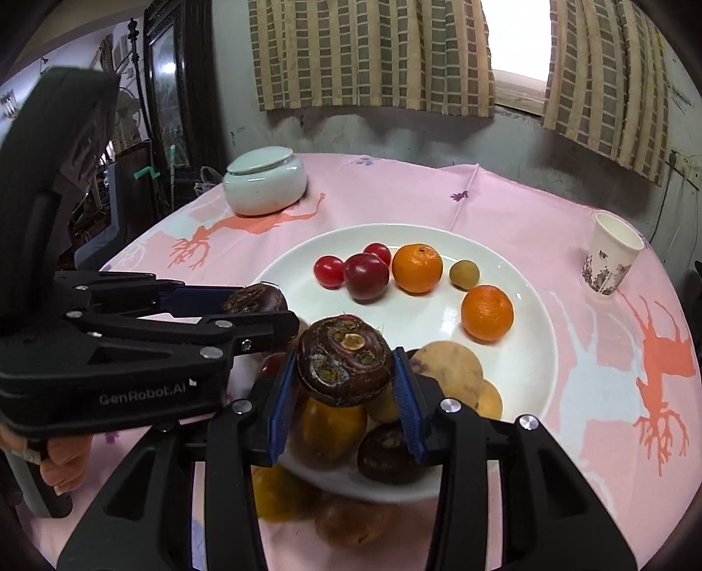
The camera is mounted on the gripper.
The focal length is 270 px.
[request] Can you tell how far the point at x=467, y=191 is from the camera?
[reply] ~0.365 metres
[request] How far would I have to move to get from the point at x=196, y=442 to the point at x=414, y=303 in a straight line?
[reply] ~0.207 metres
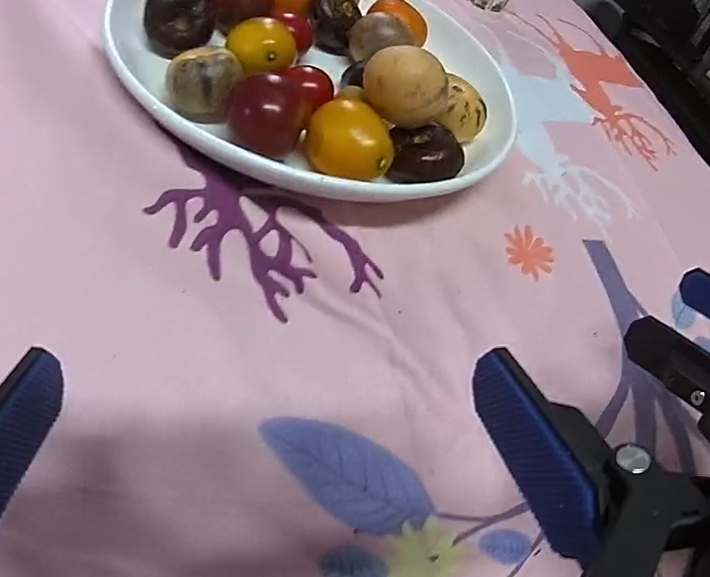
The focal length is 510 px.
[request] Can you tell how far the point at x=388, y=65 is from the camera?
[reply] ~0.220 metres
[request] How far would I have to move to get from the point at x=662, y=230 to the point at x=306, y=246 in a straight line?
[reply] ~0.284 metres
